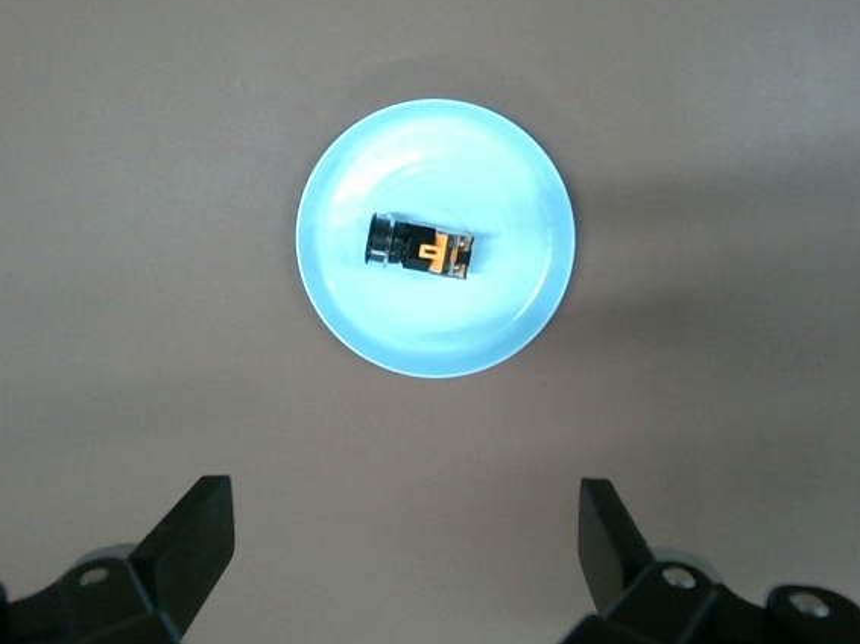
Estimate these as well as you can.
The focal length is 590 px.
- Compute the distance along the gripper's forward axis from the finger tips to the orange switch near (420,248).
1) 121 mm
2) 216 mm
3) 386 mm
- 2
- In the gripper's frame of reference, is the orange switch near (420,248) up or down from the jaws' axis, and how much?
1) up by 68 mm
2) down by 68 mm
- 1
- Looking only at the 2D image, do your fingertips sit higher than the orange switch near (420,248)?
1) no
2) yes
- 1
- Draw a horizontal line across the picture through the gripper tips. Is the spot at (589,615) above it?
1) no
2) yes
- 1
